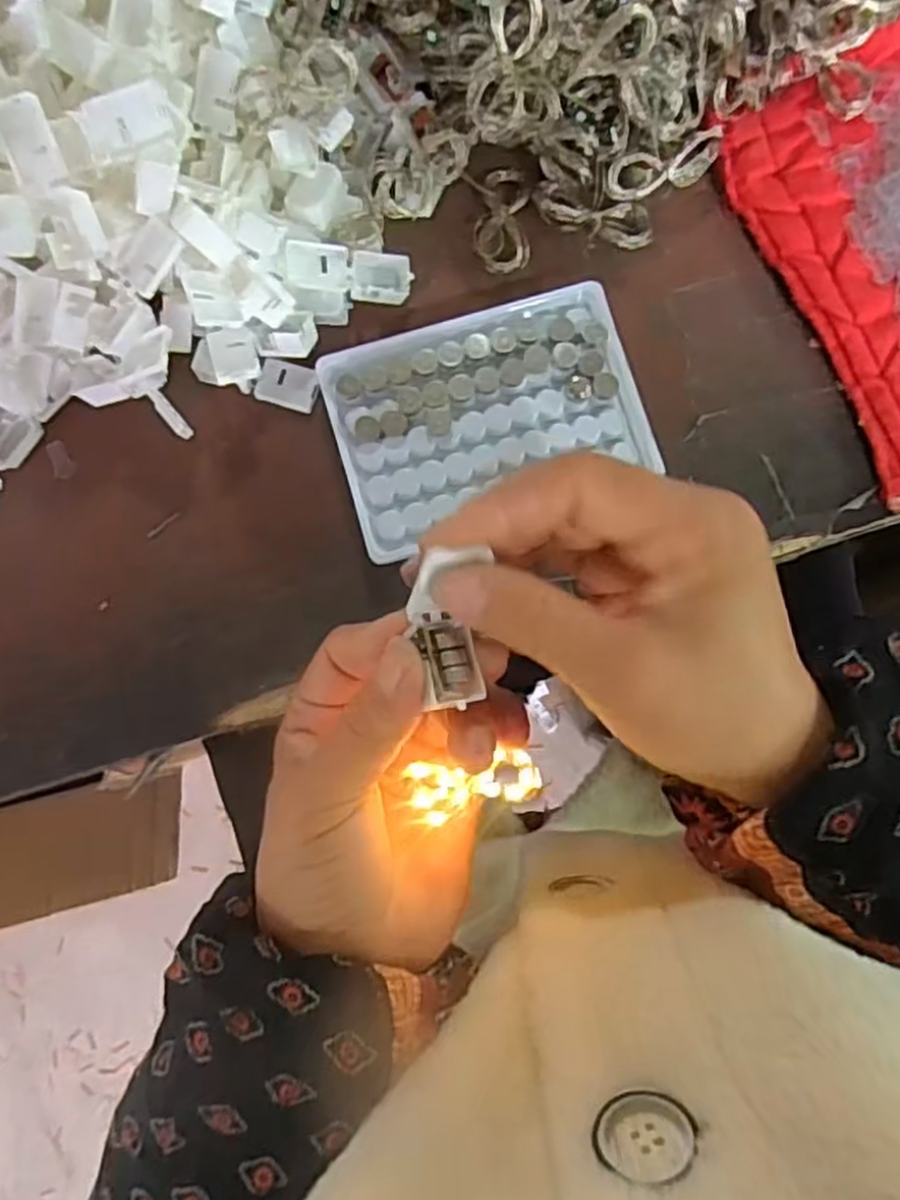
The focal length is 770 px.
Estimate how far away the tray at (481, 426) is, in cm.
33.9
